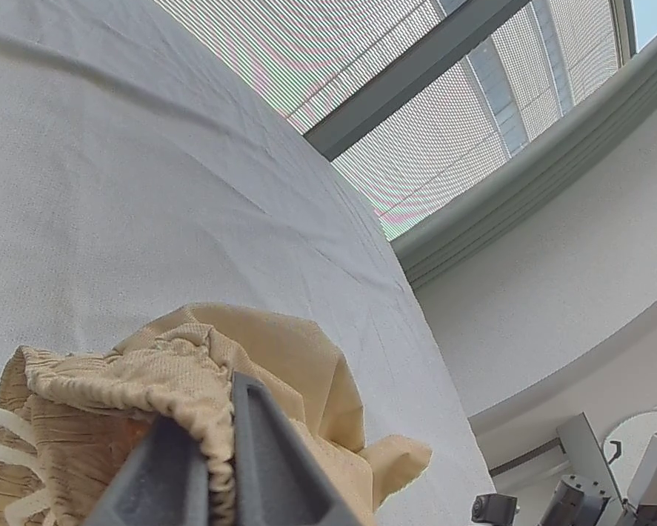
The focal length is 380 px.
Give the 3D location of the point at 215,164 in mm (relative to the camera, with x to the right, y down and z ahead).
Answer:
(-178, -157, 585)

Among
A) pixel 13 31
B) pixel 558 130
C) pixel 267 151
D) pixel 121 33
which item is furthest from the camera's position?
pixel 558 130

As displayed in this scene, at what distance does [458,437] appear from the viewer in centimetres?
96.2

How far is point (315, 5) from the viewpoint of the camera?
1.127 m

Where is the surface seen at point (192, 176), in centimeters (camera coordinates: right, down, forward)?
(-18.5, -11.7, 49.4)

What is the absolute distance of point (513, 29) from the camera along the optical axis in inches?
53.82

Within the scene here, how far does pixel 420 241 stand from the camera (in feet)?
6.419

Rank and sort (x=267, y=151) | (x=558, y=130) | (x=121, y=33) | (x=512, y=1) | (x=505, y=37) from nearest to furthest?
(x=121, y=33), (x=267, y=151), (x=512, y=1), (x=505, y=37), (x=558, y=130)

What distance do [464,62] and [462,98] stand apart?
6.47 inches

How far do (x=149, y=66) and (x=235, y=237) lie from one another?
0.356m

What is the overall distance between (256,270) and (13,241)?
1.096 feet

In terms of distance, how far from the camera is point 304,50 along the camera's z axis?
1250mm

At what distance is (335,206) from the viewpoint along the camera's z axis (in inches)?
44.60

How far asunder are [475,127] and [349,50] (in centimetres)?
71.6

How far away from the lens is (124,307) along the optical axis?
0.291 metres

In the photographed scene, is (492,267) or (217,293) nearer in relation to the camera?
(217,293)

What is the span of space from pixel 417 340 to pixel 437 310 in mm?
1138

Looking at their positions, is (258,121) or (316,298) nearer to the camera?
(316,298)

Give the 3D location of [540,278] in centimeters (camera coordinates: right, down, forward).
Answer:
(109.6, 11.5, 197.3)

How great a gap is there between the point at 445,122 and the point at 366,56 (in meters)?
0.476

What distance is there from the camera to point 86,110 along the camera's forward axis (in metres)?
0.353

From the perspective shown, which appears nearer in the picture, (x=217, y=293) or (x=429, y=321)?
(x=217, y=293)

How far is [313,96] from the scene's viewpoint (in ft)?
4.641
